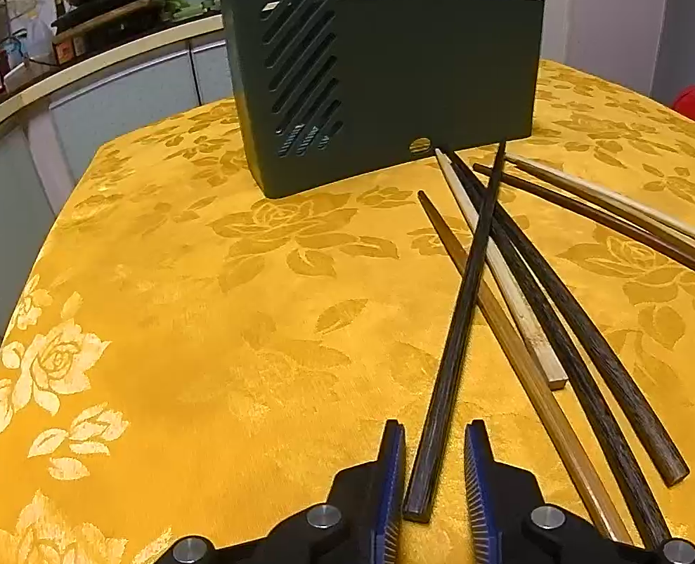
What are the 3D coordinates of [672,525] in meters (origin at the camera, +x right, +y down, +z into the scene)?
(0.093, 0.071, 0.086)

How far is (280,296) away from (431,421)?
92mm

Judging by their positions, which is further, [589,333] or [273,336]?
[273,336]

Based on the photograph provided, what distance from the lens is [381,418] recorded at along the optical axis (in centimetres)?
13.6

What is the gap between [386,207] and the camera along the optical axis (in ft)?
0.78

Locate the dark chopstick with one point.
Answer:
(458, 327)

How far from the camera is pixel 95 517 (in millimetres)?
116

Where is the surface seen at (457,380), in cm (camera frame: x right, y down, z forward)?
(3.7, 3.4, 14.2)

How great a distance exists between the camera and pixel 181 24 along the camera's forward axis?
796 millimetres

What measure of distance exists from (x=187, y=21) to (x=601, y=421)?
3.539ft

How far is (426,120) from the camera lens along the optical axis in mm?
270

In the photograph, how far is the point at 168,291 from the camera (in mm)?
207

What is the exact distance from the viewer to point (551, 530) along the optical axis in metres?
0.06

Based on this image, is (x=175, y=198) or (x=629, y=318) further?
(x=175, y=198)

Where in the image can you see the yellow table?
(218, 322)

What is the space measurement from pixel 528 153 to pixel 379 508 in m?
0.28

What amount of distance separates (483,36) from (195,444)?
0.908 ft

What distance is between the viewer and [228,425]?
0.462 ft

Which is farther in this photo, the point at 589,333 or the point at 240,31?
the point at 240,31
